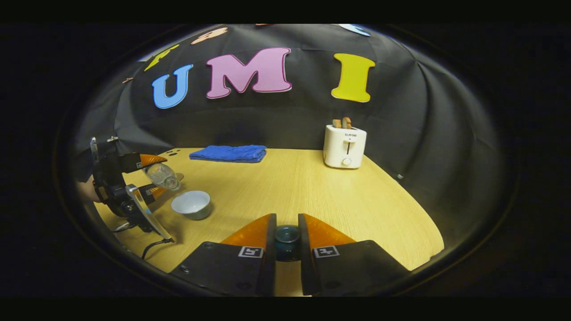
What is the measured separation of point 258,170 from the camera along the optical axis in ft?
1.35

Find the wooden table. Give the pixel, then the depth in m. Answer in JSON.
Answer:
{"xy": [312, 191], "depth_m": 0.308}

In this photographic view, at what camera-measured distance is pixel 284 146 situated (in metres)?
0.60

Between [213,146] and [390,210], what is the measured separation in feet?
2.46

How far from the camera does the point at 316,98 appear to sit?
1.421ft

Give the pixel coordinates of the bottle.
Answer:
[163, 176]

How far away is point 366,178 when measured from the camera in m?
0.36

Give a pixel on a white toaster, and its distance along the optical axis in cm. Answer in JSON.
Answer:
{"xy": [344, 146], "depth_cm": 37.5}

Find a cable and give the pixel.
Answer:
(154, 244)

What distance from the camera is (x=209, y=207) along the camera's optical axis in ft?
0.72

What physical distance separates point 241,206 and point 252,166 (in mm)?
208

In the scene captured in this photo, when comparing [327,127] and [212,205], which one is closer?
[212,205]

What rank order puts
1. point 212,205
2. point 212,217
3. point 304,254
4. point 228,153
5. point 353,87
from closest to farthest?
point 304,254 → point 212,217 → point 212,205 → point 353,87 → point 228,153

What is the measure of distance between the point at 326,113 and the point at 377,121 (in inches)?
9.59

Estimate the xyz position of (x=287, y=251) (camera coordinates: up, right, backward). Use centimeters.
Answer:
(-7.5, 0.2, -9.2)

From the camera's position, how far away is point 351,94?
38.9 cm

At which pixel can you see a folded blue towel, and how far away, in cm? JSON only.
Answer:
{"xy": [228, 154], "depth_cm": 51.8}

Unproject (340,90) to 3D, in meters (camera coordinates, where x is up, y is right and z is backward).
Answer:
(0.352, 0.208, -0.388)

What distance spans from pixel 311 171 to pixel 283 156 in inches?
6.46

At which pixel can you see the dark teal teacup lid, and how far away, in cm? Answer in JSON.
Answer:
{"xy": [287, 236], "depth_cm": 10.4}

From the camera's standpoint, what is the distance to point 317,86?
0.39m

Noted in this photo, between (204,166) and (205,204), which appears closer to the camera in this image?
(205,204)

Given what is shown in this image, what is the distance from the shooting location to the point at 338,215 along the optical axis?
230 mm
